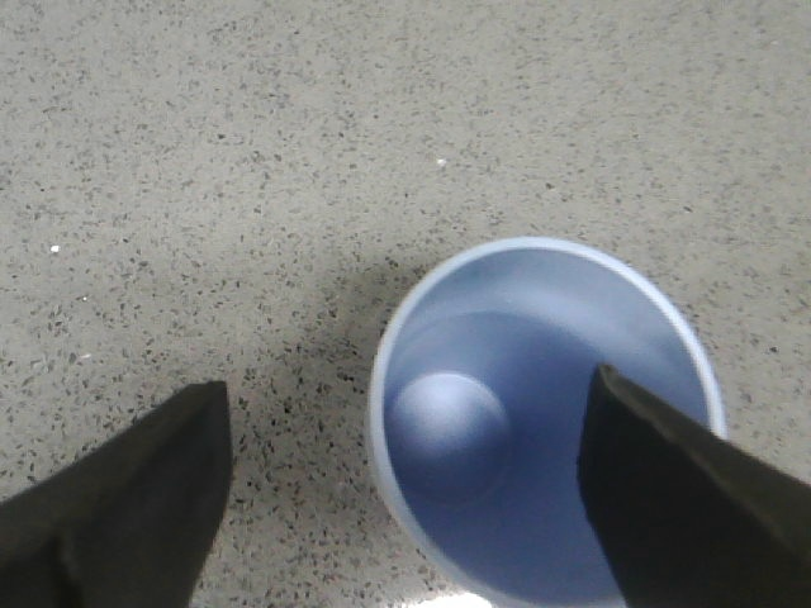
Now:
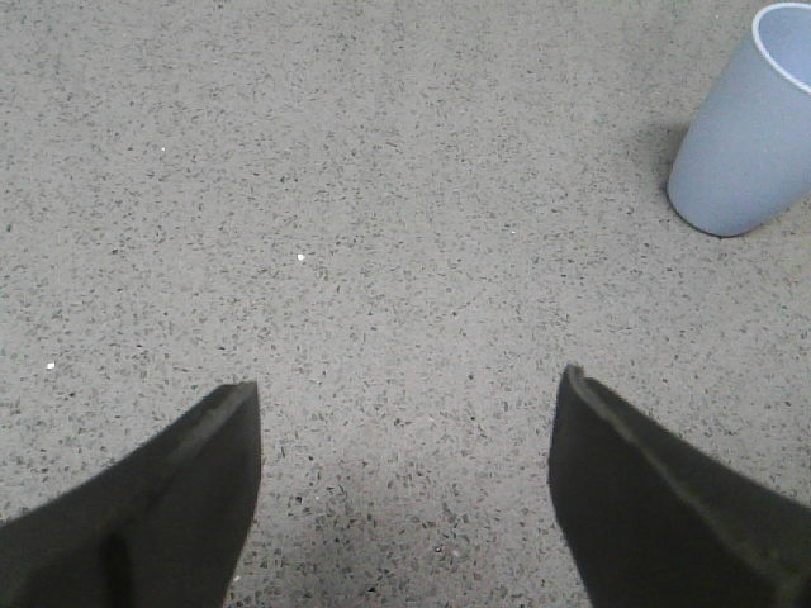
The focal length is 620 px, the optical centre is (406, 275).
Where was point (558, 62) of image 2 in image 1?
[593, 159]
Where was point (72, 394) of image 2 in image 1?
out of view
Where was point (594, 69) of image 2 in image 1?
[647, 163]
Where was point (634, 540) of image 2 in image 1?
on the gripper
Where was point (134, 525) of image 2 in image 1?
on the gripper
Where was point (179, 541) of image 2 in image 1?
on the gripper
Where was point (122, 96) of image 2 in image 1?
out of view
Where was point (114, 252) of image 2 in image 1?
out of view
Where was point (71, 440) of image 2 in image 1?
out of view
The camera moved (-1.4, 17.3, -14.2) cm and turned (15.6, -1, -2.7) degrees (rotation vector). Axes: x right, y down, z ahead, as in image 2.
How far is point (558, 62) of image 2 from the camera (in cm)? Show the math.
Same point in image 1: (593, 159)
Lens distortion: small
Corrected for the turn = (593, 159) rotated by (-15.6, 1, 2.7) degrees = (604, 338)
Parallax in y = 338 - 62 = 276 px
Pixels from centre = 338 - 275 = 63 px
Depth = (focal length · move down - pixels from centre · move ahead) / parallax = (620 · 17.3 - 63 · (-14.2)) / 276 = (10726 - (-894.6)) / 276 = 11620.6 / 276 = 42.1 cm
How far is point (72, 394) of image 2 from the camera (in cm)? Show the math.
Same point in image 1: out of view, so can't triangulate
Estimated depth ≈ 25.1 cm
